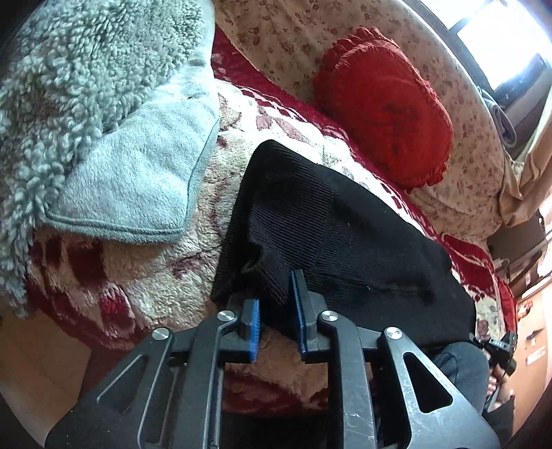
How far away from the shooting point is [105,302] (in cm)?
9.1

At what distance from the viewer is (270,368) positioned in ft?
0.405

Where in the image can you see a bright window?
[500,38]

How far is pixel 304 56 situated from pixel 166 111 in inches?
17.58

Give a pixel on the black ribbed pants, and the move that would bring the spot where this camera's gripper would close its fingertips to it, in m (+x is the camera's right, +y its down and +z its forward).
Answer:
[331,235], offset (0.038, -0.029, 0.006)

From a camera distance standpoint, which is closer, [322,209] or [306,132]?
[322,209]

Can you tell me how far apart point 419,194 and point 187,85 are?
2.194 feet

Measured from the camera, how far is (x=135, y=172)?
0.102 metres

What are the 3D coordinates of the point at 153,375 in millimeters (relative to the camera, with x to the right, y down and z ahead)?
(-36, 45, 45)

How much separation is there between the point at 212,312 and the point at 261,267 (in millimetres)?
44

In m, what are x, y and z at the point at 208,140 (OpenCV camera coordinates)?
(-0.048, -0.064, 0.144)

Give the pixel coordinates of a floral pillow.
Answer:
(293,38)

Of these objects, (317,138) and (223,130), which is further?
(317,138)

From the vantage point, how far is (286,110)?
282 mm

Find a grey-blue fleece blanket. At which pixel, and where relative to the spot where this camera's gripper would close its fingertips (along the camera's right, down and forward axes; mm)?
(104, 131), offset (-114, -99, -32)

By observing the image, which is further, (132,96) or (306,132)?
(306,132)

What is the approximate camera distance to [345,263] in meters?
0.136

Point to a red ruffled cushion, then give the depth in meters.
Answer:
(383, 111), 0.358 meters

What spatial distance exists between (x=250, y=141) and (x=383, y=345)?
0.182 m

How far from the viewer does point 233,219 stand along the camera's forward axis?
0.408ft

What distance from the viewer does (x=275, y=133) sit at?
0.221 meters

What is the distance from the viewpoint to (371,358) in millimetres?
64
